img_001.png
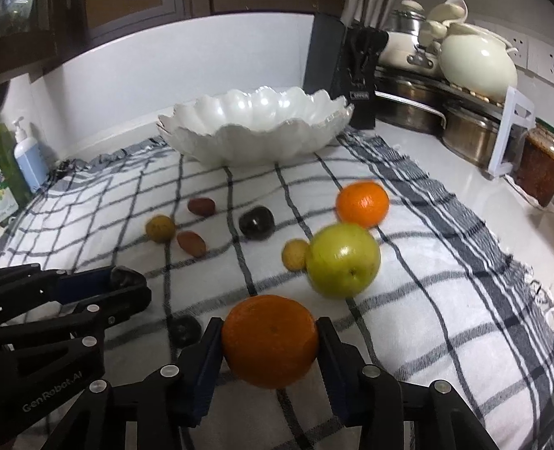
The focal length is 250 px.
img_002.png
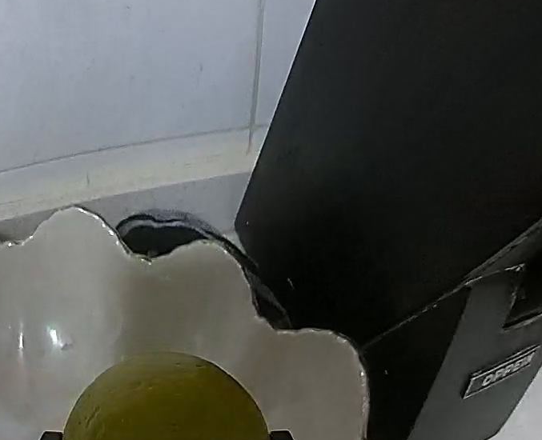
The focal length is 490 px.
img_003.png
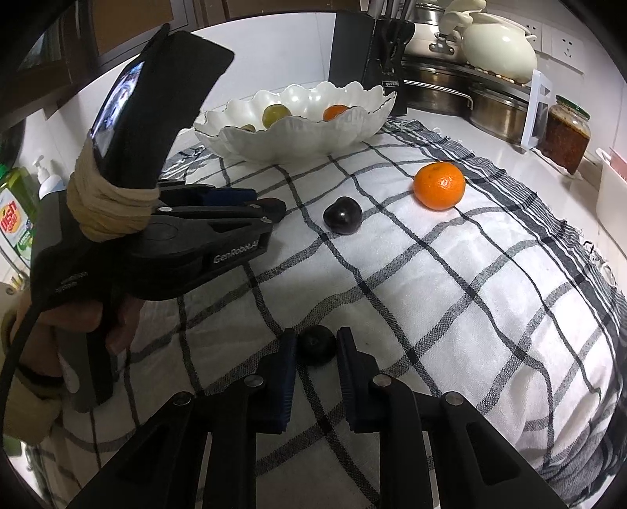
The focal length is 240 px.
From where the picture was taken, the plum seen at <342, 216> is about 6.6 inches away.
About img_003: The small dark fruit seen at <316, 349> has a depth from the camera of 4.5 inches.
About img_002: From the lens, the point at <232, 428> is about 3.6 inches away.
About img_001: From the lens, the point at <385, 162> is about 12.6 inches away.
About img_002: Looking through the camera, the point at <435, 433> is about 6.8 inches away.
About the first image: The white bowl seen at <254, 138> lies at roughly 9.8 inches from the camera.
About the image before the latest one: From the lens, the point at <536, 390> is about 9.7 inches away.
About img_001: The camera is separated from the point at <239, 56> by 17.5 inches.
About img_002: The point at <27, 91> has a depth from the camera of 8.3 inches.
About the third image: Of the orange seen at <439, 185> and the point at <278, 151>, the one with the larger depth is the point at <278, 151>.
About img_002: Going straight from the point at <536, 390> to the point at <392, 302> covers 6.5 inches.
